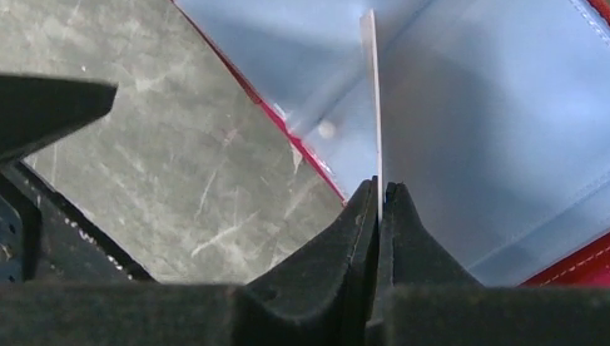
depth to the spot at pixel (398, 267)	86 millimetres
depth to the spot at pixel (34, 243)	343 millimetres
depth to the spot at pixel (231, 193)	226 millimetres
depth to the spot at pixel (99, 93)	178 millimetres
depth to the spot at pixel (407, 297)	33 millimetres
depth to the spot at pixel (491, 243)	147 millimetres
